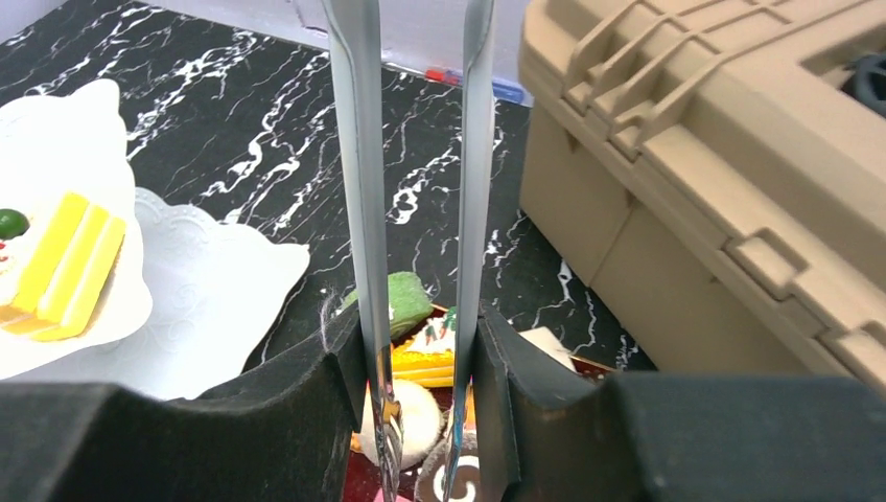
side offset from the fingertips to the yellow pastry @ (56,258): Left: 16.9 centimetres
forward gripper travel left to the yellow pastry @ (56,258): 5.0 centimetres
the tan toolbox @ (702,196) forward offset from the jaw tips along the tool axis: 6.5 centimetres
L/R offset from the fingertips to the tan toolbox: Right: 12.4 centimetres
